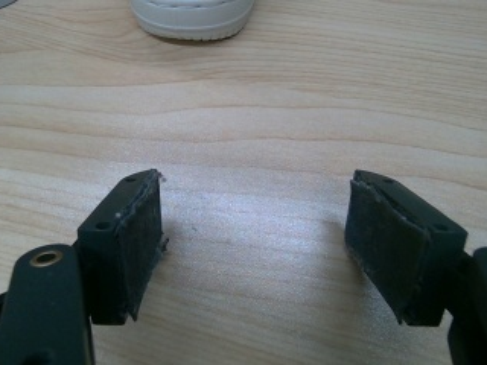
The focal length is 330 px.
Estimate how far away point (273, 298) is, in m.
0.10
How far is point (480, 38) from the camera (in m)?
0.15
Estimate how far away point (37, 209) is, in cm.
11.2
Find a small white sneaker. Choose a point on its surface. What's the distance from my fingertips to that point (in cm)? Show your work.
Where the fingertips would meet: pixel (253, 201), depth ≈ 11.2 cm
Small white sneaker: pixel (181, 19), depth ≈ 13.9 cm
Ahead = object depth - fingertip depth = 13.9 - 11.2 = 2.7 cm
Right of the fingertips ≈ -2.8 cm
Down from the fingertips ≈ -7.5 cm
Total distance = √(ahead² + right² + down²) = √(2.7² + (-2.8)² + (-7.5)²) = 8.4 cm
